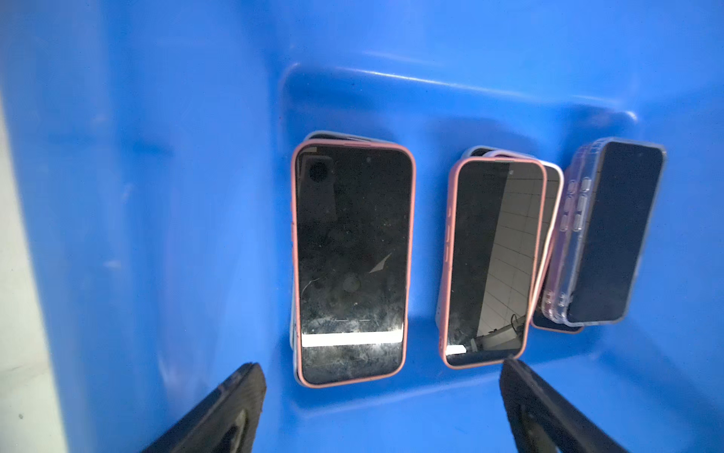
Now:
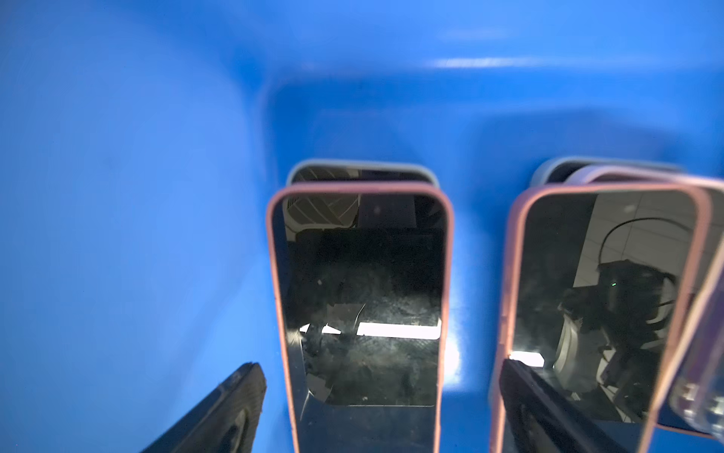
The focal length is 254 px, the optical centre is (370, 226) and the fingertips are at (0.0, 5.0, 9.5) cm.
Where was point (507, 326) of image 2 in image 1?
[449, 249]
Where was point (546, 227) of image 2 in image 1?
[470, 181]
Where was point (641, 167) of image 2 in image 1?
[520, 155]
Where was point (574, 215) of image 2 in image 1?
[484, 176]
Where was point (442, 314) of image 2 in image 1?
[408, 235]
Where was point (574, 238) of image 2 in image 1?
[485, 190]
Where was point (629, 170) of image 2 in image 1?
[511, 153]
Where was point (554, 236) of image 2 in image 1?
[474, 187]
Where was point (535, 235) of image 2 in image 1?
[464, 185]
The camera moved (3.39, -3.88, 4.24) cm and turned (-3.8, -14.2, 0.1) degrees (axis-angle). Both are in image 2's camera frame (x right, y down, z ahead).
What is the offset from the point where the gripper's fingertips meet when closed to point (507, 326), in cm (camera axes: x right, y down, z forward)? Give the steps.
Same point in image 1: (449, 249)
Lens distortion: small
Without the rotation = (449, 249) rotated by (3.8, 14.2, -0.1) degrees = (525, 234)
Parallax in y = 234 - 326 = -92 px
Pixels from centre = 234 - 226 = 8 px
Depth = (focal length * move down - pixels from centre * move ahead) / parallax = (254 * (-3.88) - 8 * 4.24) / (-92) = (-985.52 - 33.92) / (-92) = -1019.44 / (-92) = 11.1 cm
Right of the camera ≈ 6.0 cm
Down from the camera ≈ 4.1 cm
Offset = (right, down, depth) - fingertips = (6.0, 4.1, 11.1) - (0.0, 5.0, 9.5) = (6.0, -0.9, 1.6) cm
Between the fingers? no
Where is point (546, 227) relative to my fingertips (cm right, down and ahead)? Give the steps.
Same point in image 1: (470, 181)
Lens distortion: small
Without the rotation = (470, 181) rotated by (3.8, 14.2, -0.1) degrees = (555, 155)
Parallax in y = 155 - 227 = -72 px
Pixels from centre = 155 - 226 = -71 px
Depth = (focal length * move down - pixels from centre * move ahead) / parallax = (254 * (-3.88) - (-71) * 4.24) / (-72) = (-985.52 - (-301.04)) / (-72) = -684.48 / (-72) = 9.5 cm
Right of the camera = (x - centre x) * depth / focal length = (546 - 370) * 9.5 / 254 = 6.6 cm
Down from the camera = (y - centre y) * depth / focal length = (227 - 226) * 9.5 / 254 = 0.0 cm
Offset = (right, down, depth) - fingertips = (6.6, 0.0, 9.5) - (0.0, 5.0, 9.5) = (6.6, -5.0, 0.0) cm
Between the fingers? no
